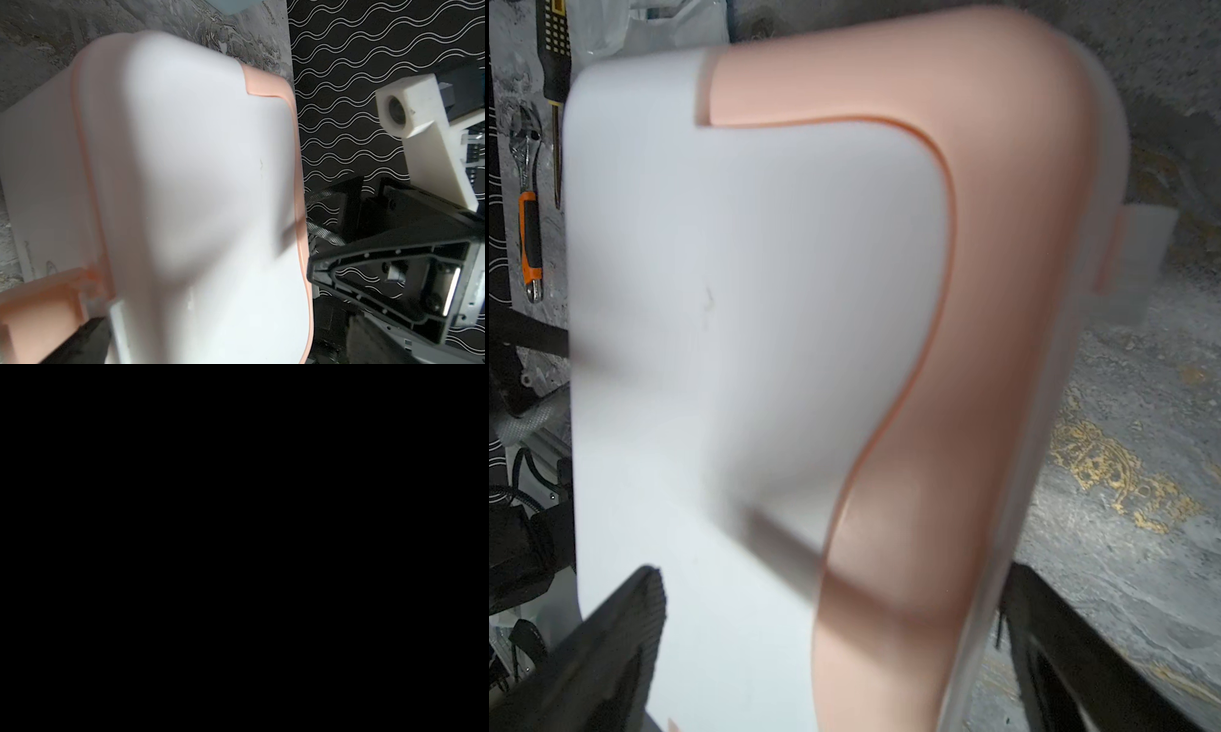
**To point the jaws dead-on at the side latch at (120, 336), how much should they move horizontally and vertically in the end effector's frame (m)? Answer in a sentence.**
To point right at the side latch at (120, 336), I need to shift 0.042 meters to the left and 0.002 meters down.

**What's the depth of the side latch at (120, 336) in this frame (m)? Answer in a sentence.**
The z-distance from the camera to the side latch at (120, 336) is 0.097 meters.

